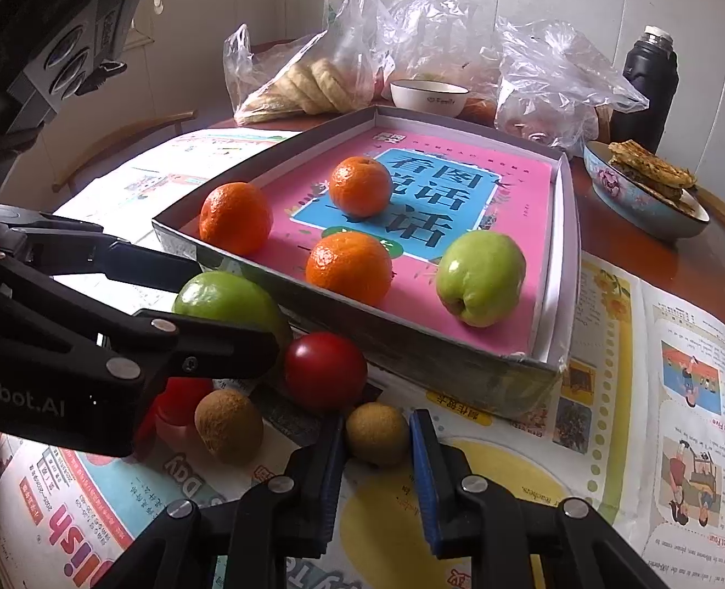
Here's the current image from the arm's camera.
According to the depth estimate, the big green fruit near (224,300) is 12.2 centimetres from the camera.
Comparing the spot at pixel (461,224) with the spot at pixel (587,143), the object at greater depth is the spot at pixel (587,143).
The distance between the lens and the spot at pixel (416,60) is 44.9 centimetres.
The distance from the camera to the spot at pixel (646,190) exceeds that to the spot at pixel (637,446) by 12.1 centimetres.
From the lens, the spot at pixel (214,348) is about 9.1 centimetres away.
